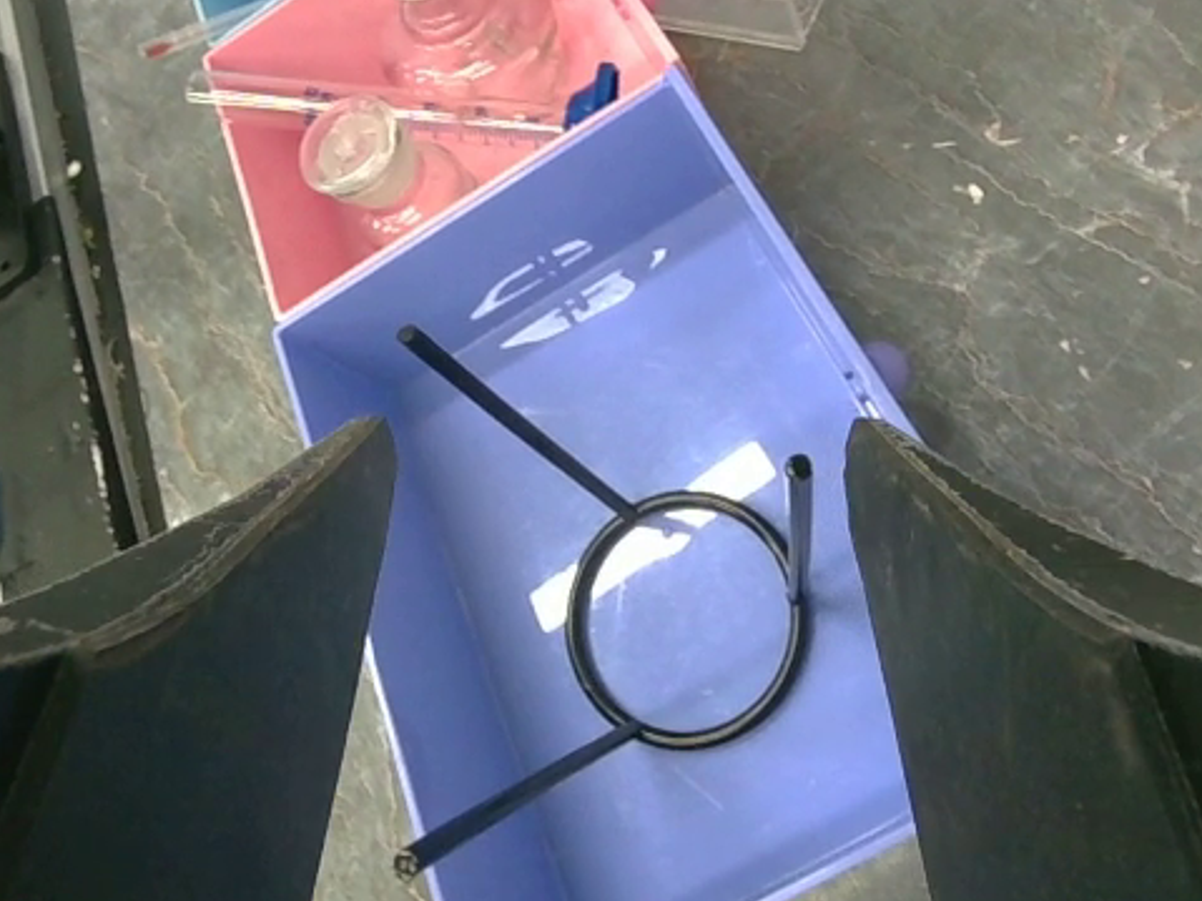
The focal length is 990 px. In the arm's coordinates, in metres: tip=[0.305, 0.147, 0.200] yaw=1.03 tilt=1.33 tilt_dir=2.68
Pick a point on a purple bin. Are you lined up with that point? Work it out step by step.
Purple bin: pixel (470, 676)
Going straight down, the gripper lands at: (817, 620)
Error right in the picture ~ -0.115 m
Error up in the picture ~ -0.013 m
Picture right, in the arm's axes = (cos(yaw), sin(yaw)) = (cos(1.03), sin(1.03)) = (0.515, 0.857)
Picture up, in the arm's axes = (-sin(yaw), cos(yaw)) = (-0.857, 0.515)
Move = error right * picture right + error up * picture up = -0.115 * (0.515, 0.857) + (-0.013) * (-0.857, 0.515) = (-0.048, -0.105) m
Target = tip + move = (0.305, 0.147) + (-0.048, -0.105) = (0.257, 0.042) m
Length of the move = sqrt((-0.048)**2 + (-0.105)**2) = 0.115 m
Lined up (within 0.02 m)? 0.115 >= 0.02, so no
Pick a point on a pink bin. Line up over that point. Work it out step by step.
Pink bin: pixel (550, 26)
Going straight down, the gripper lands at: (817, 620)
Error right in the picture ~ -0.081 m
Error up in the picture ~ 0.234 m
Picture right, in the arm's axes = (cos(yaw), sin(yaw)) = (cos(1.03), sin(1.03)) = (0.515, 0.857)
Picture up, in the arm's axes = (-sin(yaw), cos(yaw)) = (-0.857, 0.515)
Move = error right * picture right + error up * picture up = -0.081 * (0.515, 0.857) + 0.234 * (-0.857, 0.515) = (-0.242, 0.051) m
Target = tip + move = (0.305, 0.147) + (-0.242, 0.051) = (0.063, 0.198) m
Length of the move = sqrt((-0.242)**2 + 0.051**2) = 0.247 m
Lined up before the move (within 0.02 m)? 0.247 >= 0.02, so no
